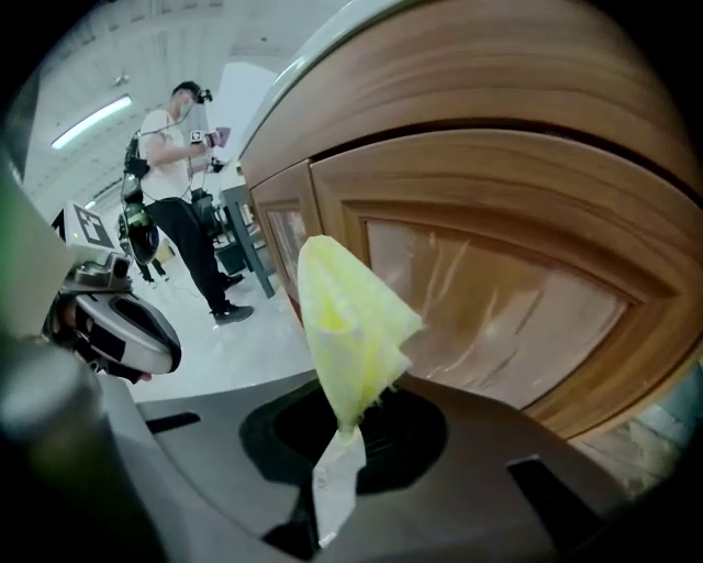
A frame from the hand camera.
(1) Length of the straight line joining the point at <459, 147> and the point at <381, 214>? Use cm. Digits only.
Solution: 6.1
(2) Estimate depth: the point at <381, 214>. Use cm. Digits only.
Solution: 10.5
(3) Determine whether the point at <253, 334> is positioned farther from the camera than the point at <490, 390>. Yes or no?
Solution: Yes
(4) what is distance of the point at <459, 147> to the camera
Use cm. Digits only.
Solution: 5.1
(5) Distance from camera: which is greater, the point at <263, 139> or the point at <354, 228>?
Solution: point at <263, 139>
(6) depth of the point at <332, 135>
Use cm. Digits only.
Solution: 9.4
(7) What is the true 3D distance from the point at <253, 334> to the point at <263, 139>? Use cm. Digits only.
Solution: 95.4
